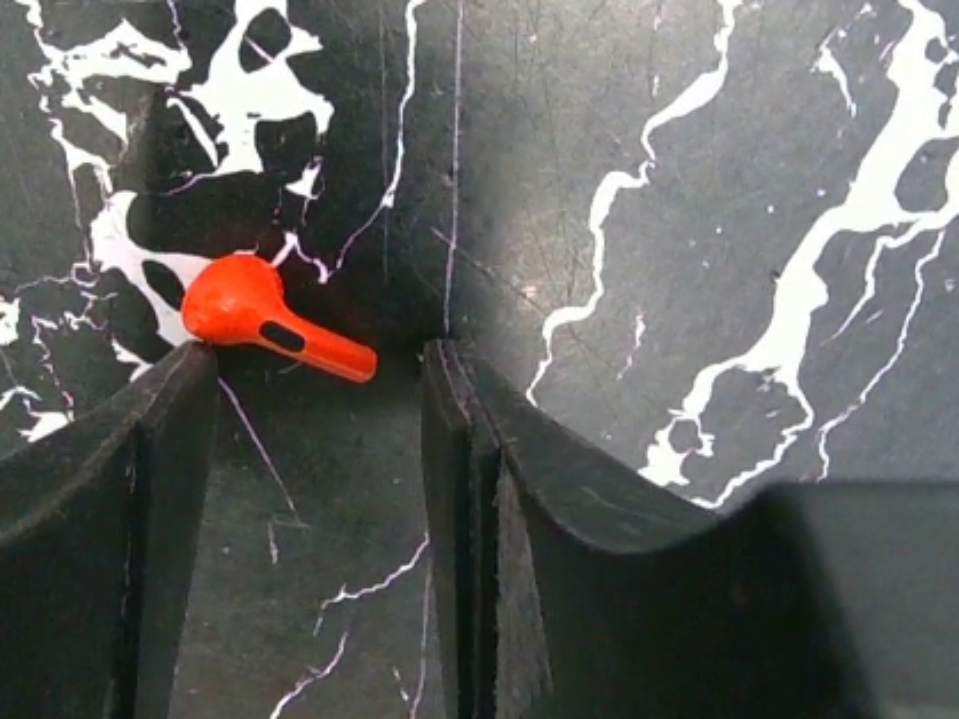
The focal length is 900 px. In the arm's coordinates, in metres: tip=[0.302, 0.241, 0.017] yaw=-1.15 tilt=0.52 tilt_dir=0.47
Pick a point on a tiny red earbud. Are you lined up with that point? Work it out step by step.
Tiny red earbud: pixel (236, 296)
Spot straight below the gripper: (318, 354)
Offset right in the picture ≈ -0.012 m
Offset up in the picture ≈ 0.013 m
Picture right, in the arm's axes = (cos(yaw), sin(yaw)) = (cos(-1.15), sin(-1.15)) = (0.408, -0.913)
Picture up, in the arm's axes = (-sin(yaw), cos(yaw)) = (0.913, 0.408)
Move = offset right × picture right + offset up × picture up = -0.012 × (0.408, -0.913) + 0.013 × (0.913, 0.408) = (0.007, 0.016) m
Target = tip + move = (0.302, 0.241) + (0.007, 0.016) = (0.309, 0.257) m
Distance to move = √(0.007² + 0.016²) = 0.017 m
Lined up (within 0.02 m)? 0.017 < 0.02, so yes
